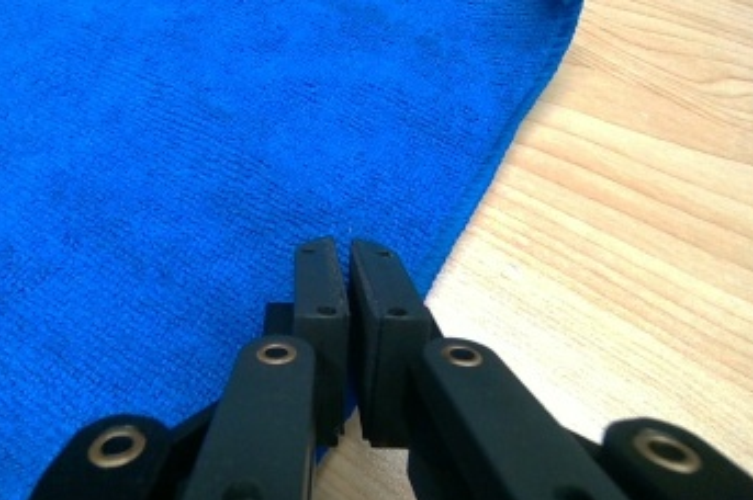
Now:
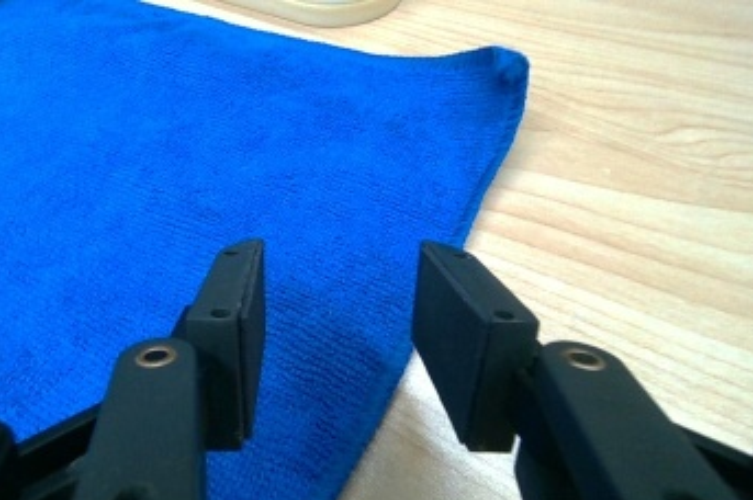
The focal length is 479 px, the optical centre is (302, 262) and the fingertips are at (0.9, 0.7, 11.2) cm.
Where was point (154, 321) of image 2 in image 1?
[156, 226]
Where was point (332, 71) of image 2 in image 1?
out of view
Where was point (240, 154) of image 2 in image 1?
[255, 55]
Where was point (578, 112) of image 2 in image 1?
[621, 51]
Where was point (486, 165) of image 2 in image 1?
[524, 94]
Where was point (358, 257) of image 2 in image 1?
[382, 176]
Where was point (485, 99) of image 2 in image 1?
[530, 22]
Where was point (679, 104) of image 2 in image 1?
[726, 53]
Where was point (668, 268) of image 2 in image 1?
[697, 221]
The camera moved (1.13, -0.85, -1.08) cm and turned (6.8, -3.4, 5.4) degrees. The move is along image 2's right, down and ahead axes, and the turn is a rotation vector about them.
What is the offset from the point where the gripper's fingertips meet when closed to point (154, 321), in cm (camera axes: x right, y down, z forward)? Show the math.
In image 1: (156, 226)
Lens distortion: small
With the camera's turn undone = (156, 226) rotated by (-6.8, 3.4, -5.4) degrees = (187, 295)
Shift in x = 187 − 154 = 33 px
Pixels from centre = 187 − 302 = -115 px
Depth = (focal length × move right − pixels from centre × move ahead) ÷ shift = (479 × 1.13 − (-115) × (-1.08)) ÷ 33 = (541.27 − 124.2) ÷ 33 = 417.07 ÷ 33 = 12.6 cm
Right of the camera = (x − centre x) × depth ÷ focal length = (154 − 302) × 12.6 ÷ 479 = -3.9 cm
Down from the camera = (y − centre y) × depth ÷ focal length = (321 − 262) × 12.6 ÷ 479 = 1.6 cm
From the fingertips = (right, down, depth) − fingertips = (-3.9, 1.6, 12.6) − (0.9, 0.7, 11.2) = (-4.8, 0.9, 1.4) cm
If I closed now, would that point be between the fingertips? maybe
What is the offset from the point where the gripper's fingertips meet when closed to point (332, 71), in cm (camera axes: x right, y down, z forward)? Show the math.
In image 1: out of view, so can't triangulate
Estimated depth ≈ 19.7 cm
Right of the camera = (x − centre x) × depth ÷ focal length = (332 − 302) × 19.7 ÷ 479 = 1.2 cm
Down from the camera = (y − centre y) × depth ÷ focal length = (71 − 262) × 19.7 ÷ 479 = -7.9 cm
From the fingertips = (right, down, depth) − fingertips = (1.2, -7.9, 19.7) − (0.9, 0.7, 11.2) = (0.3, -8.6, 8.5) cm
If I closed now, would that point be between the fingertips? no
